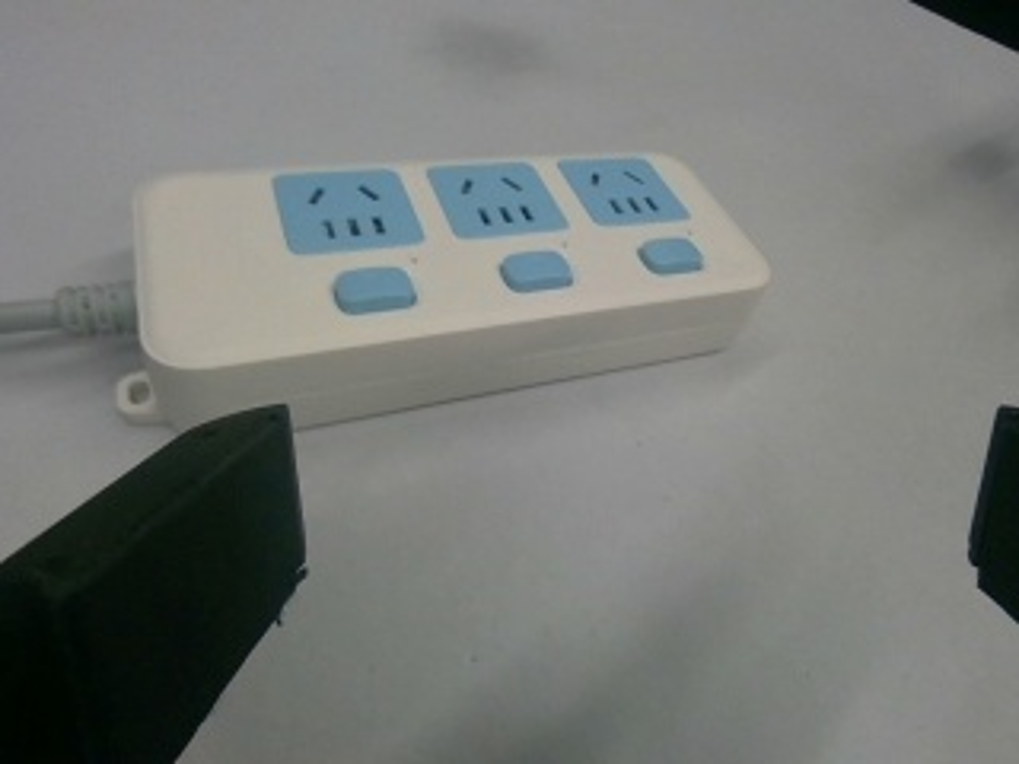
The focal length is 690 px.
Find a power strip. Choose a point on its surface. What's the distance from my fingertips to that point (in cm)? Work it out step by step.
Where the fingertips would meet: at (632, 428), depth ≈ 11.4 cm
Power strip: at (386, 288), depth ≈ 16.5 cm
Ahead = object depth − fingertip depth = 16.5 − 11.4 = 5.1 cm
Right of the fingertips ≈ -5.4 cm
Down from the fingertips ≈ -3.0 cm
Straight-line distance = √(ahead² + right² + down²) = √(5.1² + (-5.4)² + (-3.0)²) = 8.0 cm
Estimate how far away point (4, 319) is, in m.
0.15
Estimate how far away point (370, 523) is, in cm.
15.9
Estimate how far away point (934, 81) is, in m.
0.42
